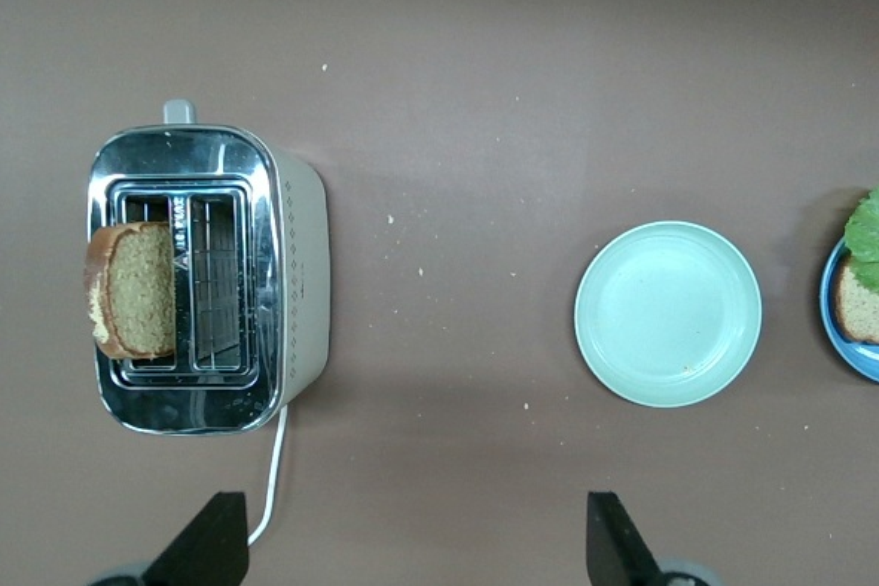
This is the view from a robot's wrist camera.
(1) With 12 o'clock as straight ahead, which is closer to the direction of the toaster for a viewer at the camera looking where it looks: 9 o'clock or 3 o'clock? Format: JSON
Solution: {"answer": "9 o'clock"}
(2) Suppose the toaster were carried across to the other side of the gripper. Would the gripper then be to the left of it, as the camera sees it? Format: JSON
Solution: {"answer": "yes"}
